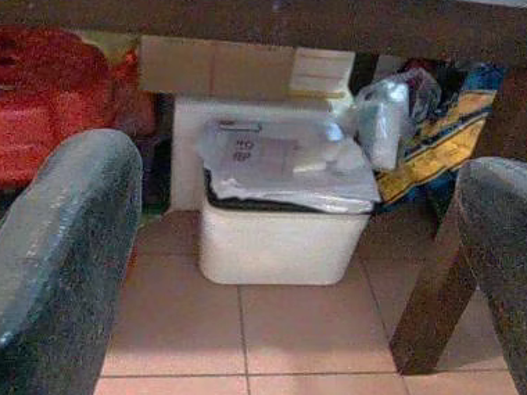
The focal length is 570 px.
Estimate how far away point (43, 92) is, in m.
0.78
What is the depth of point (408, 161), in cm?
112.7
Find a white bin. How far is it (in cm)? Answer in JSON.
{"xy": [248, 246], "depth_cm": 105.0}
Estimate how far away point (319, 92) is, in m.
1.22
